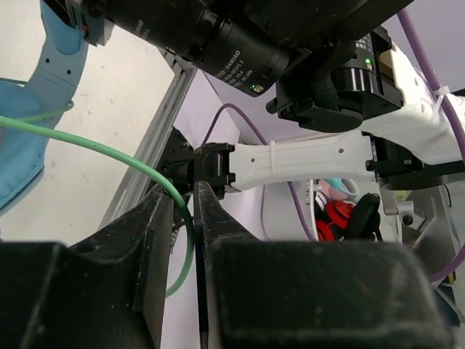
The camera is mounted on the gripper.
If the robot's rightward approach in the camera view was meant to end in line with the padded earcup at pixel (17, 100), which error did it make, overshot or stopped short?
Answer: overshot
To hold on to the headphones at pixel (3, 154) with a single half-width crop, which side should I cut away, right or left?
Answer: right
